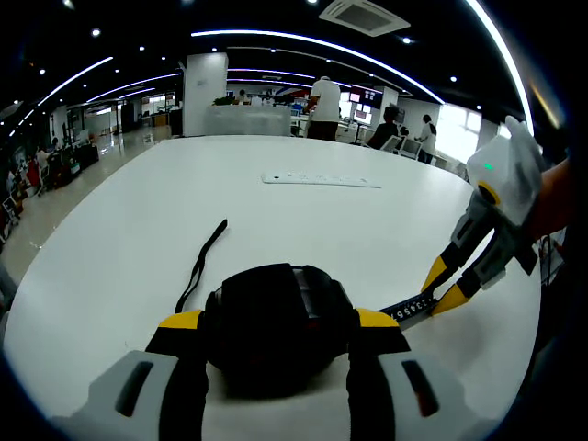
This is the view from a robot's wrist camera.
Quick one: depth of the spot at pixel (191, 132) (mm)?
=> 4285 millimeters
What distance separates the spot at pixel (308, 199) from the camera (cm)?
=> 33.5 centimeters
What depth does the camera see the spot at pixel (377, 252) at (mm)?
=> 232 millimeters
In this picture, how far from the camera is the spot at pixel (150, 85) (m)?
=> 3.551 meters
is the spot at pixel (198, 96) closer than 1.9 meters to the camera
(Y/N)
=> N
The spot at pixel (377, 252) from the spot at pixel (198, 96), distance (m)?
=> 5.461 meters
